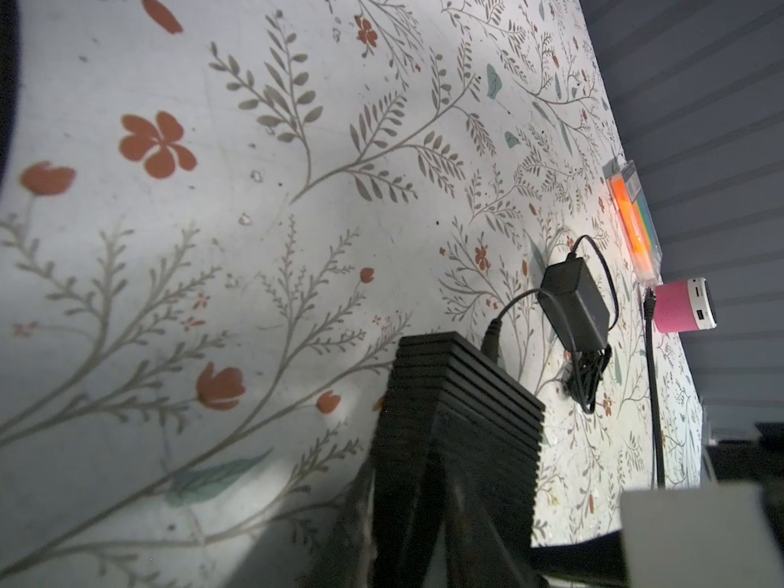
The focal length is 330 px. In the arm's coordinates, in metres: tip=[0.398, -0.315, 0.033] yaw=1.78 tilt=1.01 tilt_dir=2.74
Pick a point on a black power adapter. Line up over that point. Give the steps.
Black power adapter: pixel (577, 303)
Going straight down, the gripper lands at: (406, 484)
Offset right in the picture ≈ 0.140 m
Offset up in the picture ≈ 0.075 m
Picture right, in the arm's axes = (cos(yaw), sin(yaw)) = (cos(1.78), sin(1.78)) = (-0.208, 0.978)
Picture up, in the arm's axes = (-sin(yaw), cos(yaw)) = (-0.978, -0.208)
Move = offset right × picture right + offset up × picture up = 0.140 × (-0.208, 0.978) + 0.075 × (-0.978, -0.208) = (-0.102, 0.121) m
Target = tip + move = (0.398, -0.315) + (-0.102, 0.121) = (0.296, -0.194) m
Length of the move = √((-0.102)² + 0.121²) = 0.158 m
Lined up already (within 0.02 m)? 0.158 ≥ 0.02, so no
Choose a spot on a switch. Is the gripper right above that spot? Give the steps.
Switch: pixel (459, 406)
Going straight down, the gripper lands at: (406, 484)
Offset right in the picture ≈ 0.018 m
Offset up in the picture ≈ 0.020 m
Picture right, in the arm's axes = (cos(yaw), sin(yaw)) = (cos(1.78), sin(1.78)) = (-0.208, 0.978)
Picture up, in the arm's axes = (-sin(yaw), cos(yaw)) = (-0.978, -0.208)
Move = offset right × picture right + offset up × picture up = 0.018 × (-0.208, 0.978) + 0.020 × (-0.978, -0.208) = (-0.023, 0.013) m
Target = tip + move = (0.398, -0.315) + (-0.023, 0.013) = (0.375, -0.302) m
Length of the move = √((-0.023)² + 0.013²) = 0.026 m
Lined up (within 0.02 m)? 0.026 ≥ 0.02, so no
